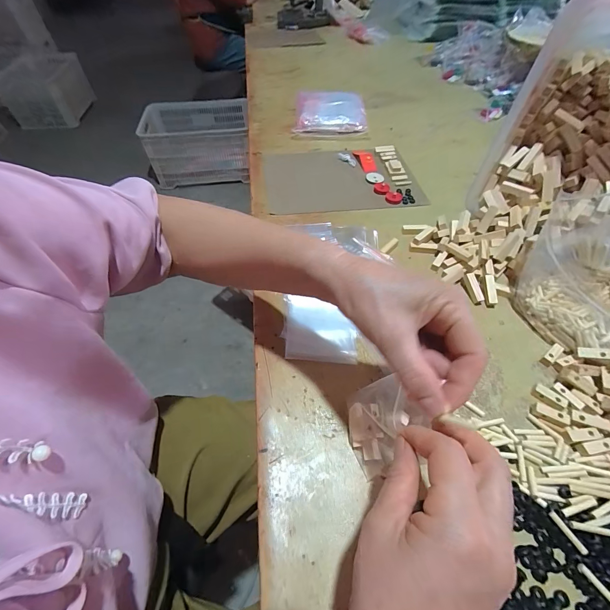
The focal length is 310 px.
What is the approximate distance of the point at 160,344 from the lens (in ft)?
4.47

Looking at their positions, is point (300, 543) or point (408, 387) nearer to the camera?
point (408, 387)

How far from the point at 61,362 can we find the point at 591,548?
1.462 feet

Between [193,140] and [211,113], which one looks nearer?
[193,140]

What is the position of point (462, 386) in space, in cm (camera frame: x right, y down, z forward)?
(10.1, 5.3, 19.7)

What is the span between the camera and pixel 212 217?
301mm

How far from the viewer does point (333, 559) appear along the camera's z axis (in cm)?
24.8

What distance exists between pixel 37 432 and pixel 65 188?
17.6cm

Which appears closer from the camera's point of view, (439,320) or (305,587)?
(439,320)

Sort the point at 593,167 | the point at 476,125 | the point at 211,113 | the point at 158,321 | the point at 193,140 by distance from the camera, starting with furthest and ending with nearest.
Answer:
1. the point at 211,113
2. the point at 193,140
3. the point at 158,321
4. the point at 476,125
5. the point at 593,167

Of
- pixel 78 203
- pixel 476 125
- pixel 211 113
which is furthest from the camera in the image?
pixel 211 113

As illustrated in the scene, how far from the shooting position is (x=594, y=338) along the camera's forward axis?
1.170ft

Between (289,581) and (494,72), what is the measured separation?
117.4cm

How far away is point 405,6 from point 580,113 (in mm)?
1353

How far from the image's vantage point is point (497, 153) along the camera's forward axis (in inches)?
17.67

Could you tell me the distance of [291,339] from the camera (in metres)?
0.36

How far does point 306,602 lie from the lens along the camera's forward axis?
0.757 ft

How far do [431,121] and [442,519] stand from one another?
0.85 meters

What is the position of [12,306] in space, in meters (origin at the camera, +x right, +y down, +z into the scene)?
(-0.190, 0.001, 0.198)

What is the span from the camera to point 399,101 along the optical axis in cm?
83.0

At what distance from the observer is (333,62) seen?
1.16 m

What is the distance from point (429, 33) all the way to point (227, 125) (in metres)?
1.44

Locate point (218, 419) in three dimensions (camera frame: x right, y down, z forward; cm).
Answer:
(-12.3, 16.4, 43.6)
